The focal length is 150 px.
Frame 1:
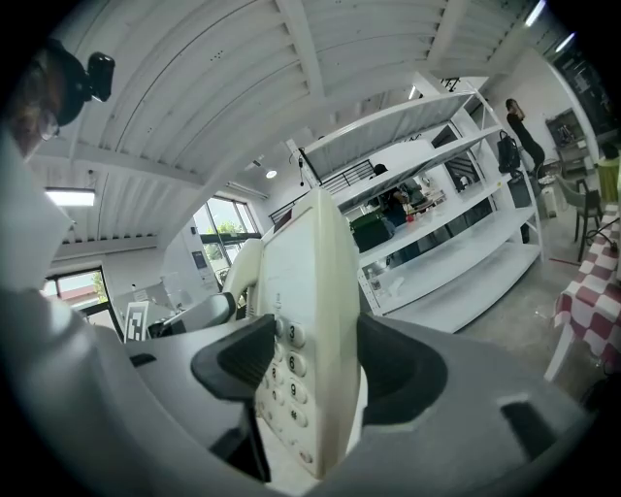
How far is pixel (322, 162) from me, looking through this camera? 1.16 meters
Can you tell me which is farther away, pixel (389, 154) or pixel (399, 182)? pixel (389, 154)
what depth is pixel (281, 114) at 1.40 meters
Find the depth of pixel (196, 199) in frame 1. 1.82 meters
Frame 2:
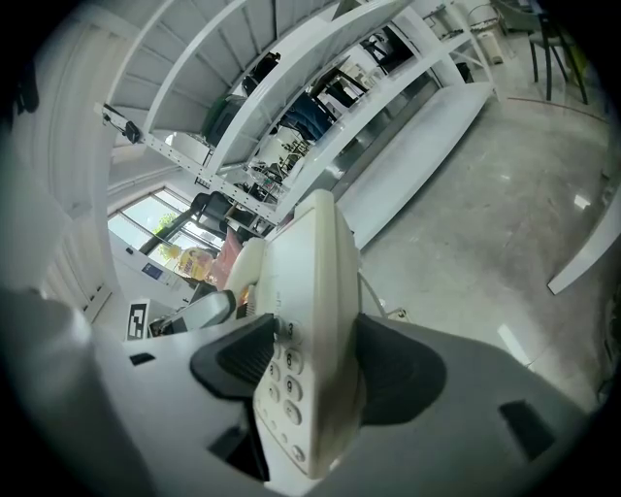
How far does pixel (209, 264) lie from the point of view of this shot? 0.28 meters
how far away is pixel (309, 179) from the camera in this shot 0.61 meters
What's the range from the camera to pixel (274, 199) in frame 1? 7.62 meters
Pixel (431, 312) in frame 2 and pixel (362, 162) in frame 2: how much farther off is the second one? 0.62 meters
